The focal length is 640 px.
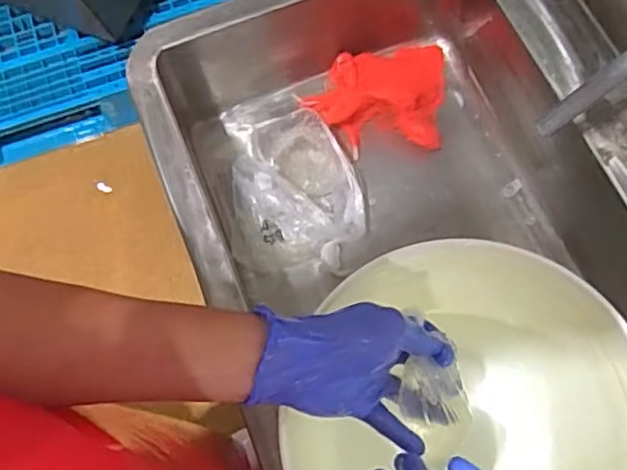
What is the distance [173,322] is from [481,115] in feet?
2.210

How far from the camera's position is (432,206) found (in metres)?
0.898

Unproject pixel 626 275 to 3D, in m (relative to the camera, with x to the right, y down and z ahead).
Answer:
(0.411, 0.054, 0.831)

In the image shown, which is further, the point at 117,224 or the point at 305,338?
the point at 117,224

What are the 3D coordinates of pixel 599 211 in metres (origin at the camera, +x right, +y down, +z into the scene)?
(0.386, -0.031, 0.855)

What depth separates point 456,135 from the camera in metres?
0.936

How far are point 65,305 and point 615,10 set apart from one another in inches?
29.99

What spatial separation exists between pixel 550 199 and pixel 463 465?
20.34 inches

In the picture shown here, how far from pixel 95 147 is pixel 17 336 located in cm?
145.2

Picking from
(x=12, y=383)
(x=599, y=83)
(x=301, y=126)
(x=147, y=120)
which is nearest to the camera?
(x=12, y=383)

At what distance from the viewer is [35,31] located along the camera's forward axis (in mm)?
1760

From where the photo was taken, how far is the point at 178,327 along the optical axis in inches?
16.67

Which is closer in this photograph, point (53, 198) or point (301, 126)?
point (301, 126)

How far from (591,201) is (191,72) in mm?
569

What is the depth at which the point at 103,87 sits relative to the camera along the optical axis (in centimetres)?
167.4

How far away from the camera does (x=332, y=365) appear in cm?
44.2

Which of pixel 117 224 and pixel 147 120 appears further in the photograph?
pixel 117 224

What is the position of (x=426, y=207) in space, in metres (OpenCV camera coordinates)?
(0.159, -0.039, 0.896)

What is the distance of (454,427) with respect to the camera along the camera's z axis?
538mm

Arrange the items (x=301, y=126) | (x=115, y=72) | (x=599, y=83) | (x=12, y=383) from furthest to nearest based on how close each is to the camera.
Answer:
(x=115, y=72) → (x=301, y=126) → (x=599, y=83) → (x=12, y=383)

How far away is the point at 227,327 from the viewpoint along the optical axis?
429 mm

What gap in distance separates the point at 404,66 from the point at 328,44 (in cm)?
11.3

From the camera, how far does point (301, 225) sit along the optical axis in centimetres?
84.1
